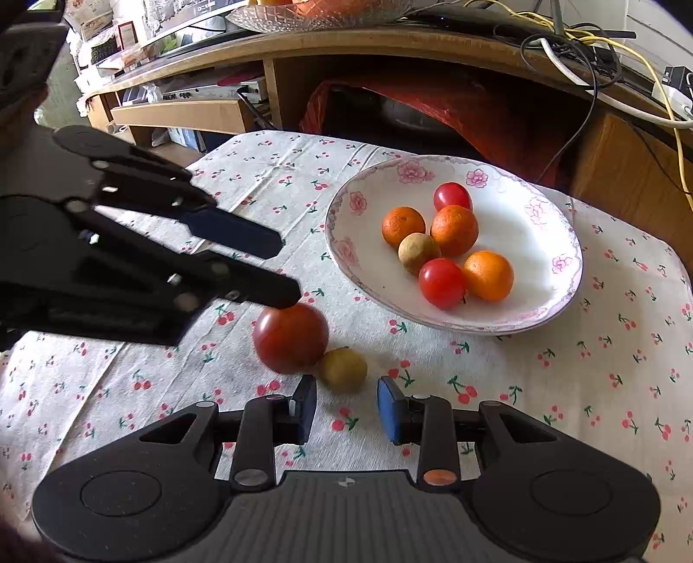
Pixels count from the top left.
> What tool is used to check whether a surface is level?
A spirit level
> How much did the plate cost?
I can't tell the plate's price from the photo.
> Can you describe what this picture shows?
Black robot grippers reach over a table with a cherry-patterned cloth, where a dark red tomato-like fruit and a small yellow-brown one lie near a white floral plate of small round fruits.
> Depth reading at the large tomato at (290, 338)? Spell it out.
one hundred fifty-eight millimetres
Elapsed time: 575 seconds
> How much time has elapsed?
575 seconds
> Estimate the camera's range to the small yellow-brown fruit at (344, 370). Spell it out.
one hundred sixty-one millimetres
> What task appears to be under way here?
Picking up small fruits, perhaps to put on the plate
